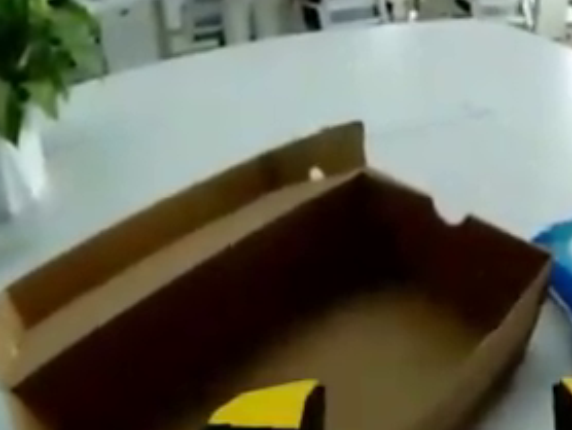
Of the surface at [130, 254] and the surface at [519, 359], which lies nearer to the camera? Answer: The surface at [519, 359].
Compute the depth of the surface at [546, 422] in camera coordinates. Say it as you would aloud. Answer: Two hundred thirteen millimetres.
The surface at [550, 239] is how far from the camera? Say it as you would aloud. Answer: Two hundred ninety-three millimetres.
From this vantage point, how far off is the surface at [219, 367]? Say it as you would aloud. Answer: Two hundred ninety-three millimetres.
